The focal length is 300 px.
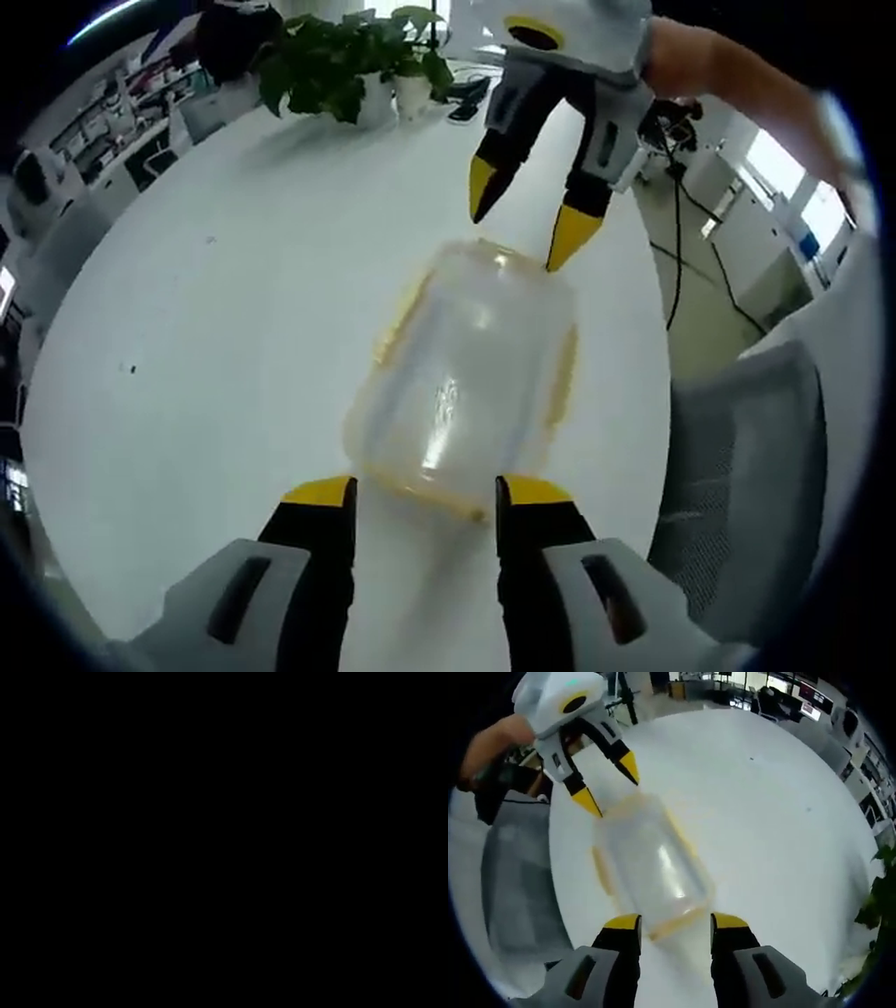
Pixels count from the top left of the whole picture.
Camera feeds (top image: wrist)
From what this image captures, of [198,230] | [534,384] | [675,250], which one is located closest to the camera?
[534,384]

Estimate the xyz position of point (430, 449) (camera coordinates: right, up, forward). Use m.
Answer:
(-0.009, -0.082, 0.215)

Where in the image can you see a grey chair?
[742, 491]

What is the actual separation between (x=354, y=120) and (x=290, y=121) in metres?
0.266

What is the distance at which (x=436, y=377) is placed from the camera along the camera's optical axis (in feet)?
0.796

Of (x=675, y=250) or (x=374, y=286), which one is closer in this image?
(x=374, y=286)

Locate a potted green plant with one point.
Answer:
[344, 65]

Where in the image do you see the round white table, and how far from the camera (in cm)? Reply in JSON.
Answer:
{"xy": [211, 309], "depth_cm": 26.7}

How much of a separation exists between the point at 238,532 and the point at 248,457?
0.071 m

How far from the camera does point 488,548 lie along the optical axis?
180 mm

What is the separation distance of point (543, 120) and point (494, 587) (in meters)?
0.330

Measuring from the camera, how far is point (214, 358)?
0.240m

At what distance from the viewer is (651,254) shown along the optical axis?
34.3 centimetres

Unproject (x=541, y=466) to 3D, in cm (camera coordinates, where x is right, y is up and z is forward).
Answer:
(7.9, -10.0, 21.1)

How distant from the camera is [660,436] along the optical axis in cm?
22.2

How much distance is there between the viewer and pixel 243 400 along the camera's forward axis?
0.223m

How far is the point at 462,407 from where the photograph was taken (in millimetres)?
232

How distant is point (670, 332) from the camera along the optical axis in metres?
1.284

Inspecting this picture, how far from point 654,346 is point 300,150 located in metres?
0.653

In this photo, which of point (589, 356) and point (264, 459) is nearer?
point (264, 459)
